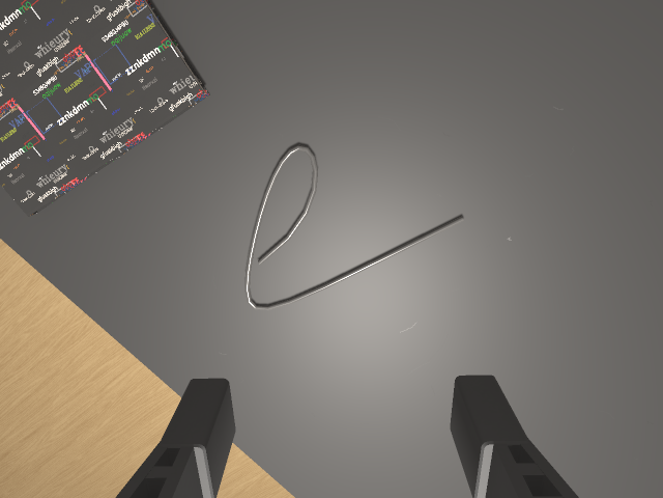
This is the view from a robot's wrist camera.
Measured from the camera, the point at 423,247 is 0.304 meters away.
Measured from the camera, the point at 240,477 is 1.246 meters away.
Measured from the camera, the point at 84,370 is 1.126 meters away.
